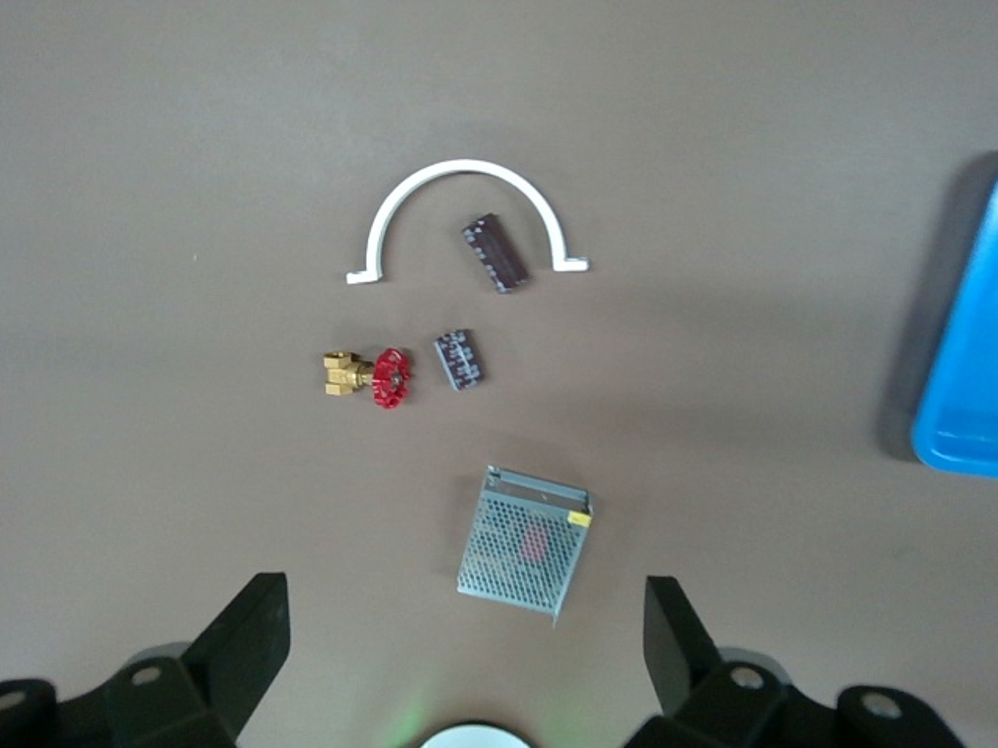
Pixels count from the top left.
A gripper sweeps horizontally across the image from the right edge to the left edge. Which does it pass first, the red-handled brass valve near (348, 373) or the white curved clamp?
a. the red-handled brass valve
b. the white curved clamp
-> b.
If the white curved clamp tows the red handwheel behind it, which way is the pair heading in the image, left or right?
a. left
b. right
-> b.
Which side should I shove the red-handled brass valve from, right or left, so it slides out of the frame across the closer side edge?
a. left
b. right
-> b.
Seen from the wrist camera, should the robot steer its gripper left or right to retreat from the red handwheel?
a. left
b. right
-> b.
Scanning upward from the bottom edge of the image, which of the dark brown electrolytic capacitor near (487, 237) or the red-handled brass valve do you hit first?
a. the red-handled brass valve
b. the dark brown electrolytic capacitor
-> a.
